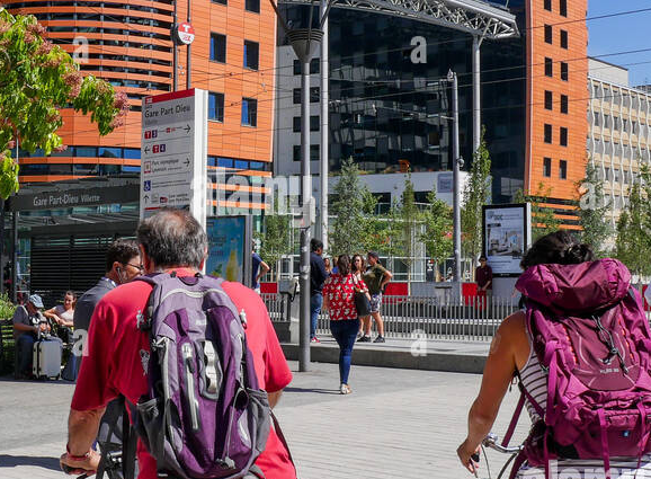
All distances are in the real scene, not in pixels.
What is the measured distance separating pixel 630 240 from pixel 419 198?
2722cm

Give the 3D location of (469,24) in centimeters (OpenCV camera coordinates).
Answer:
(715, -1080, 5222)

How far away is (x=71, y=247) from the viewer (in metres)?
25.7

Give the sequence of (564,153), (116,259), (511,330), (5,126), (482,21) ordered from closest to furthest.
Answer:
(511,330) → (116,259) → (5,126) → (482,21) → (564,153)

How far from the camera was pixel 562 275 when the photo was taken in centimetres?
297

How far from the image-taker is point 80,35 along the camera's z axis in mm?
36190

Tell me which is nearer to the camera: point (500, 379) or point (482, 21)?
point (500, 379)

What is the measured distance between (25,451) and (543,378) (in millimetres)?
6950

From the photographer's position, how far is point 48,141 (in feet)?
38.5

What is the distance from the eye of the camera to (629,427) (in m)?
2.85

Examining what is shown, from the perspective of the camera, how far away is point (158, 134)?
13.7m

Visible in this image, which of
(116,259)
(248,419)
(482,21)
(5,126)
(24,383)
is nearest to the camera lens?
(248,419)

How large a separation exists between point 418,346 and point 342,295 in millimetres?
6722

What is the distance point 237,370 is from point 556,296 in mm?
964

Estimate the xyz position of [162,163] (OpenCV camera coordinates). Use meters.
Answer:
(-2.18, -1.01, 13.54)

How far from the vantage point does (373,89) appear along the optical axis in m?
79.5

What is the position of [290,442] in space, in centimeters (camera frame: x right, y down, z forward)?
(-33, 184, 927)

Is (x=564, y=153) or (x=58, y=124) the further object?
(x=564, y=153)

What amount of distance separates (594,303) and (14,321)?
13.5 meters

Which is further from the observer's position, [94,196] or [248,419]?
[94,196]

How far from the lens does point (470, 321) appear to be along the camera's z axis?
2292 cm

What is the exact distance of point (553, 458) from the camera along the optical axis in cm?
290

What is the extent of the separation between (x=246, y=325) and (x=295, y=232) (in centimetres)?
4752
